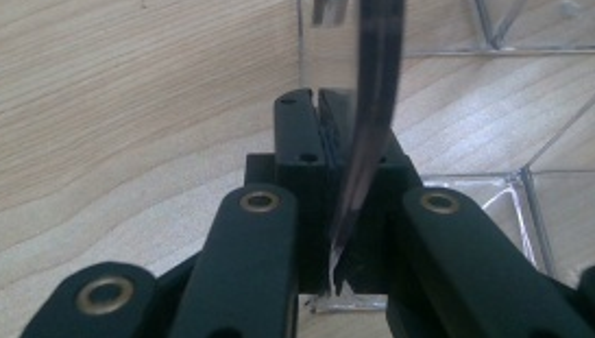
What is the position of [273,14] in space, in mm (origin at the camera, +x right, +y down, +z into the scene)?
(-11, -69, 207)

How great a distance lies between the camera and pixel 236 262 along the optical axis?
65mm

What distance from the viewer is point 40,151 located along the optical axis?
18.2cm

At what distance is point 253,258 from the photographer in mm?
66

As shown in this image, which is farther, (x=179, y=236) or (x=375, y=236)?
(x=179, y=236)

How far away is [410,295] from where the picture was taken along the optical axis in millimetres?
79

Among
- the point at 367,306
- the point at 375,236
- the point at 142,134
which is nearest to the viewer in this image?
the point at 375,236

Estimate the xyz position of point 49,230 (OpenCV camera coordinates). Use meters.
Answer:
(-0.089, 0.022, 0.170)

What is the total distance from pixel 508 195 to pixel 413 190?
0.11 m

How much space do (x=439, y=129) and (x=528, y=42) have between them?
6.1 centimetres

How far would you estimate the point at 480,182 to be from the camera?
6.95 inches

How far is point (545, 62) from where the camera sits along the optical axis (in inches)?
7.74

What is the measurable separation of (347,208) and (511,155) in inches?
5.02

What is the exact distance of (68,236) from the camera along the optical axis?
0.555 feet

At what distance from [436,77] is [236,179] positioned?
3.63 inches

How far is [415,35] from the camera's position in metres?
0.20

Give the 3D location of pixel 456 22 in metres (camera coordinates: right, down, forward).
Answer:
(0.070, -0.064, 0.205)

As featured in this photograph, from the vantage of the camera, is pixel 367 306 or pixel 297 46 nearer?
pixel 367 306

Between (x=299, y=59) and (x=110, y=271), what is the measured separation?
0.15m

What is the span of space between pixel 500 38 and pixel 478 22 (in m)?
0.01

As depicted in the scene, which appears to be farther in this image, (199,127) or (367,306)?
(199,127)

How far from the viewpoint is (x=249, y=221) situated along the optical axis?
2.95 inches

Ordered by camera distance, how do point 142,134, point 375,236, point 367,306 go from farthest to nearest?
1. point 142,134
2. point 367,306
3. point 375,236
